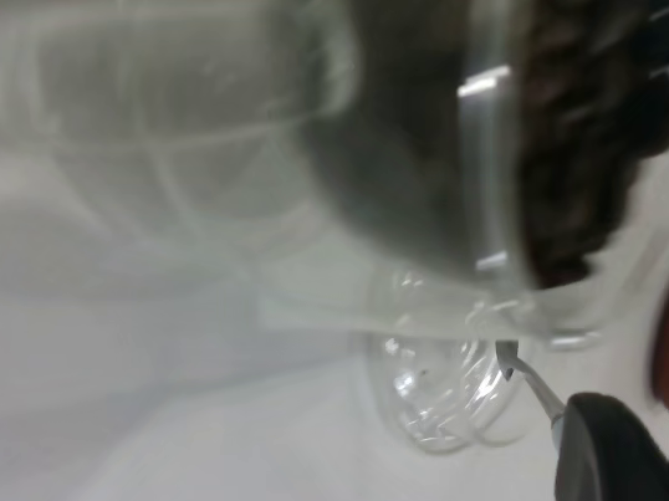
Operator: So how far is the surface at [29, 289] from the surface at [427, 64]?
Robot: roughly 0.080m
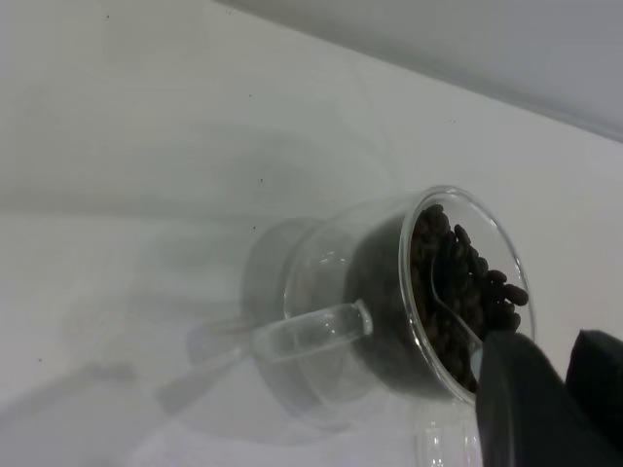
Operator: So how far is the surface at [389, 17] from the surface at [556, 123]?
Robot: roughly 0.264m
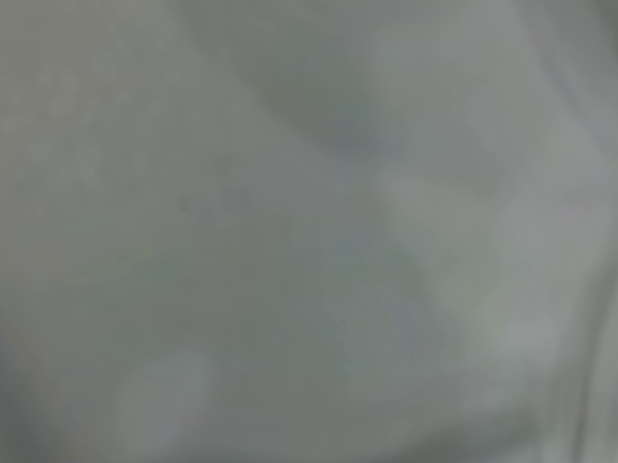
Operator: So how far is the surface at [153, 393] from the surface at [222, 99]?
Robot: roughly 0.026m
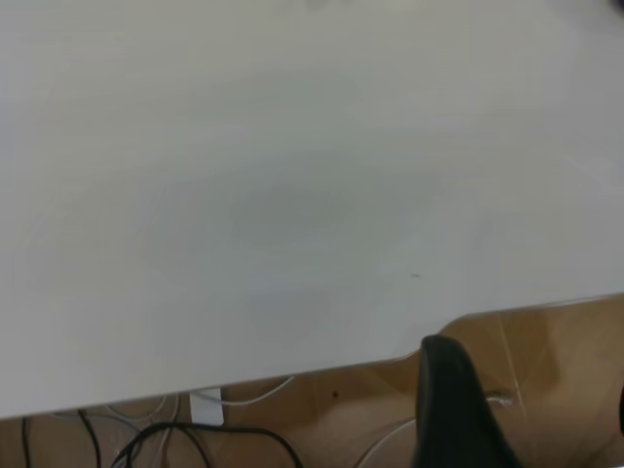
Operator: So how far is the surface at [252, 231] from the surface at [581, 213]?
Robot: roughly 0.263m
